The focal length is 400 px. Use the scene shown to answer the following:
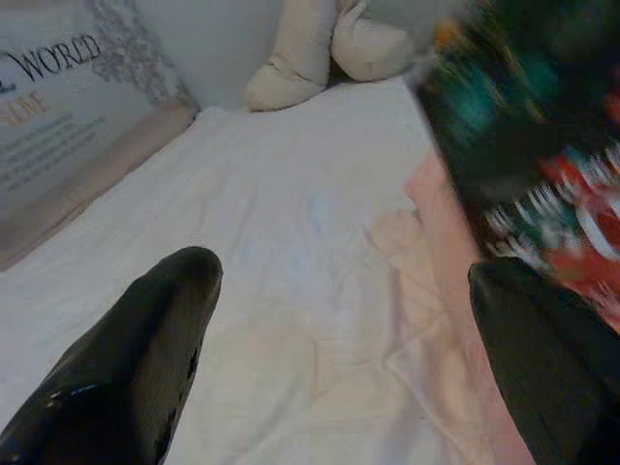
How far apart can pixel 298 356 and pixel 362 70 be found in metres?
0.870

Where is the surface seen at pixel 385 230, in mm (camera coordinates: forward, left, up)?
(442, -82, 3)

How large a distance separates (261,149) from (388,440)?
67.0 cm

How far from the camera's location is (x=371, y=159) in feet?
2.036

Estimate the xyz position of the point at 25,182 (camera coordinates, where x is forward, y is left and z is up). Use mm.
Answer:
(778, 566, 101)

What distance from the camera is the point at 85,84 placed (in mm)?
954

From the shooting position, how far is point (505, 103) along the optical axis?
0.191m

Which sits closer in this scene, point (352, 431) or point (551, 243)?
point (551, 243)

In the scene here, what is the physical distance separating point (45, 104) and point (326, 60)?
0.678m

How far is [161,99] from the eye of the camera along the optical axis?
3.931 feet

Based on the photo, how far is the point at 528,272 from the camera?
86 mm

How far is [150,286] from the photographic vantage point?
7.6cm

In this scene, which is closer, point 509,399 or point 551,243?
point 509,399

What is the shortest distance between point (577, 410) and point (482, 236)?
166 mm

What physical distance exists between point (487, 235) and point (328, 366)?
160 mm

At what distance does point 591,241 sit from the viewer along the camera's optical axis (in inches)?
6.57

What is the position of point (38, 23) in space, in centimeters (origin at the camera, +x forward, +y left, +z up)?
(88.4, 61.3, 47.2)

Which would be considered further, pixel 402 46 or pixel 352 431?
pixel 402 46

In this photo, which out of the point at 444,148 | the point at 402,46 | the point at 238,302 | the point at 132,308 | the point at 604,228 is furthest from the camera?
the point at 402,46

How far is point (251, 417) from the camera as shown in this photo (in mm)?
290

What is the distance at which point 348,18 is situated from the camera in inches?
39.28

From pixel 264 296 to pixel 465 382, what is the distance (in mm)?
213

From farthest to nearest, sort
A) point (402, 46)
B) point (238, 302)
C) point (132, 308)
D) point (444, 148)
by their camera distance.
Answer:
point (402, 46) > point (238, 302) > point (444, 148) > point (132, 308)
